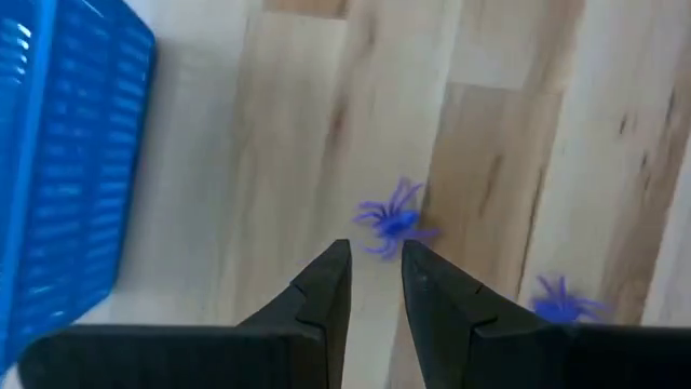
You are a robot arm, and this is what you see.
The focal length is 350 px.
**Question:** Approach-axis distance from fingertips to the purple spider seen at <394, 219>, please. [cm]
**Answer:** 3.5cm

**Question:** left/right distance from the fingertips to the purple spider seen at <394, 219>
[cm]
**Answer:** 0.9cm to the right

